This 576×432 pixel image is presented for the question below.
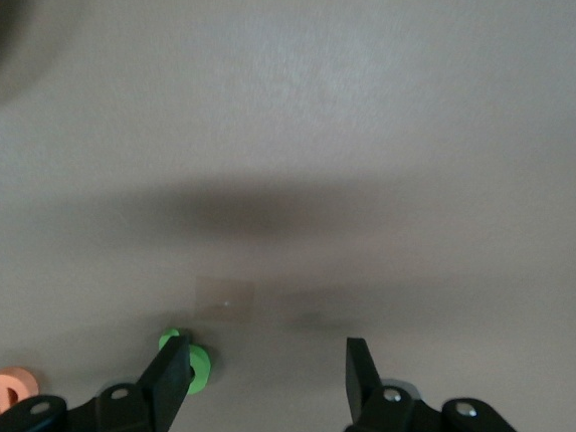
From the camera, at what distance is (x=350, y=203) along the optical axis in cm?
19.3

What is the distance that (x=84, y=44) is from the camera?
182 millimetres

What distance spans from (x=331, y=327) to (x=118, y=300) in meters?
0.111

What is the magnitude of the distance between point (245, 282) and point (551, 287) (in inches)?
6.27

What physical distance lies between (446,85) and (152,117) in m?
0.142

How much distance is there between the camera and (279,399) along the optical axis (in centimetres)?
21.0

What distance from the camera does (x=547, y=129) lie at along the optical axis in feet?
0.611

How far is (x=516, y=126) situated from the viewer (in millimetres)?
186

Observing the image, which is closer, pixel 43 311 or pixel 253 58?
pixel 253 58

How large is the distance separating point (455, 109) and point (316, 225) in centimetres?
8.8

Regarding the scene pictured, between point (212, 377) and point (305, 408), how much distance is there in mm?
53

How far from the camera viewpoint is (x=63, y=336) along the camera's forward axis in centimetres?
20.5

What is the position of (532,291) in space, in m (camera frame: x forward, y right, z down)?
(0.199, 0.128, 0.040)

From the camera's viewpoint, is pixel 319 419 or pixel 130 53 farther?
pixel 319 419

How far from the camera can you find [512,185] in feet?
0.625

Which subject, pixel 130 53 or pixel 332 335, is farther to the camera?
pixel 332 335

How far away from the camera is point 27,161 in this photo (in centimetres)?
19.1

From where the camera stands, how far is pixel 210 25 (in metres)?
0.180

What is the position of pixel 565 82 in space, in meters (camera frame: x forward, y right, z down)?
(0.183, 0.134, -0.064)

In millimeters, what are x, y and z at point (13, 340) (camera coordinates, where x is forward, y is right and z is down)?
(205, -144, 65)

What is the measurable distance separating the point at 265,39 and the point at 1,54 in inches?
4.87
